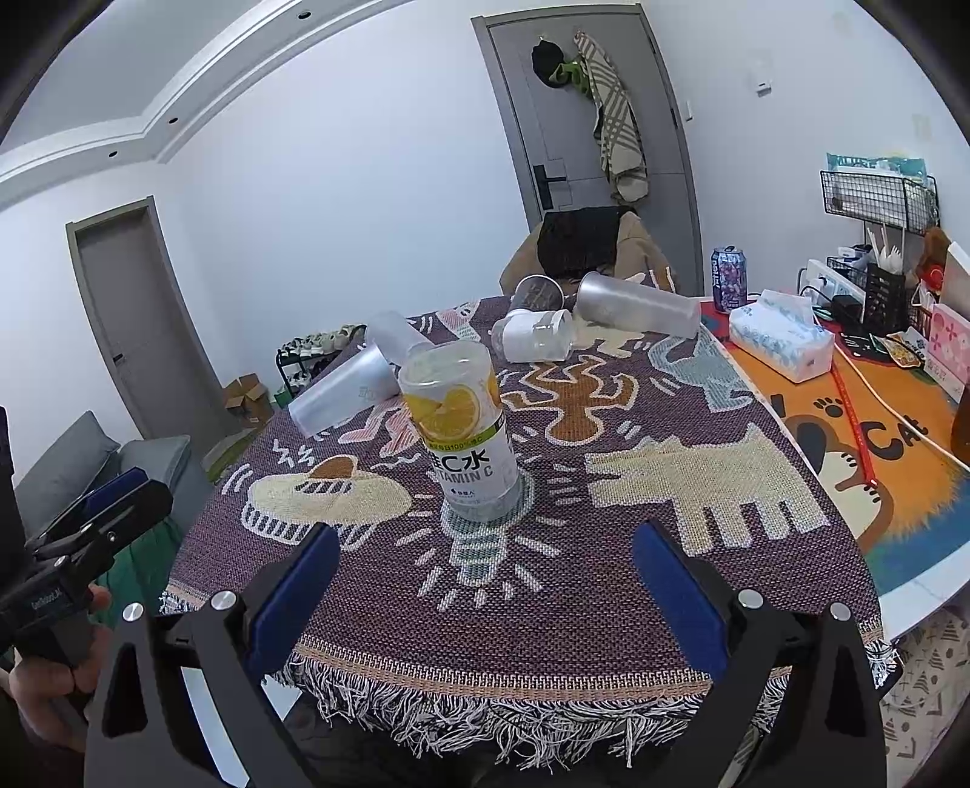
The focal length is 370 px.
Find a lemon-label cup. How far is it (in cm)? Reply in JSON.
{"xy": [449, 387], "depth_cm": 22.4}
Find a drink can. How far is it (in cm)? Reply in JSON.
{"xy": [729, 267], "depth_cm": 48.3}
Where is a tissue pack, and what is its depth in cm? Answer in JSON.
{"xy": [776, 329], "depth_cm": 35.0}
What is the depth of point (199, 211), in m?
1.747
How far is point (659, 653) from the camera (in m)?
0.166
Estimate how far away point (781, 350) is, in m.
0.341
